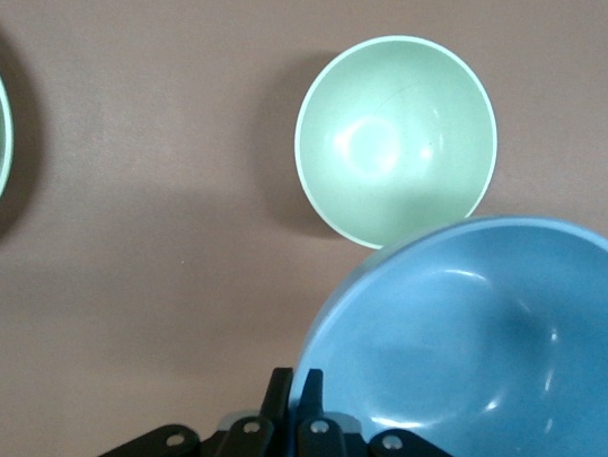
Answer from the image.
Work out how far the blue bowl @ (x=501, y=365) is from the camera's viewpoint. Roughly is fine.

approx. 0.19 m

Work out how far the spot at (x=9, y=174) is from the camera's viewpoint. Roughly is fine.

approx. 0.30 m

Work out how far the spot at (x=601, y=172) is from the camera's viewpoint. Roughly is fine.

approx. 0.36 m

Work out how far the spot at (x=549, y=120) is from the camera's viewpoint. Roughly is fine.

approx. 0.35 m

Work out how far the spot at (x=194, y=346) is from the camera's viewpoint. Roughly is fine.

approx. 0.34 m

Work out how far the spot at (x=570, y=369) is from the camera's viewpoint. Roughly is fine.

approx. 0.18 m

